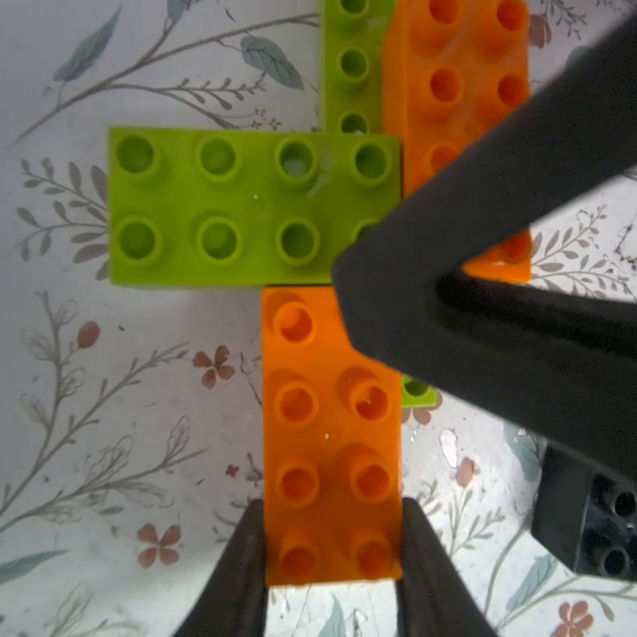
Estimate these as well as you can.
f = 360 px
How far sideways must you move the gripper to be aligned with the lime green brick seen at (250, 207)? [inches] Tell me briefly. Answer: Probably 0.7 inches to the left.
Exercise: find the lateral displacement from the fingertips to the square black brick seen at (609, 530). [inches] Answer in a sentence. Answer: That's 3.2 inches to the right.
What lateral and vertical jog brings the TCP onto the line toward the orange brick seen at (330, 430)? [inches] Reply in plain English. Answer: 0.1 inches to the left and 1.3 inches up, then it's aligned.
How far ahead of your fingertips is the square black brick seen at (609, 530), counting only the way the gripper faces? [inches] Tell me briefly. Answer: Roughly 0.2 inches.
